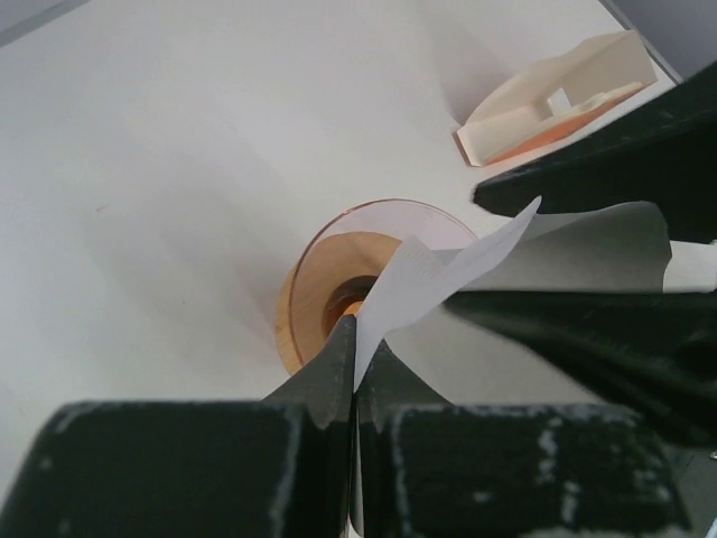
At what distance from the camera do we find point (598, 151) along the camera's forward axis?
11.8 centimetres

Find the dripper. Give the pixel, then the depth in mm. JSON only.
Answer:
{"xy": [318, 280], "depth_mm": 281}

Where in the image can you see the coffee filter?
(449, 269)

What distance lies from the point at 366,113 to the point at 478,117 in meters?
0.129

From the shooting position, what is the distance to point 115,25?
427 millimetres

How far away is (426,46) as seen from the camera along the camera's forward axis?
1.668 ft

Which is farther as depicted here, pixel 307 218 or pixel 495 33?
pixel 495 33

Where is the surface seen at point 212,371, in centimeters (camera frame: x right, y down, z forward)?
(-13.3, 8.7, 38.5)

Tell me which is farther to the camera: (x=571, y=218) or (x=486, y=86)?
(x=486, y=86)

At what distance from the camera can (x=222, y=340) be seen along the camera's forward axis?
393mm

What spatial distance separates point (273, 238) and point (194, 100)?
16.0 centimetres

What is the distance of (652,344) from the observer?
0.287 feet

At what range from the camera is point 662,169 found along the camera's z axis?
0.114 m

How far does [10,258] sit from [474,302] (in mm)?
407

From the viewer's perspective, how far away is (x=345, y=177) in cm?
45.2

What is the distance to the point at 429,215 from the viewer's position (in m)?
0.241

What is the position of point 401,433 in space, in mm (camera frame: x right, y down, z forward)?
(3, 13, 34)

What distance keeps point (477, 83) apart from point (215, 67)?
295mm

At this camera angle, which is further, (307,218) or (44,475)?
(307,218)
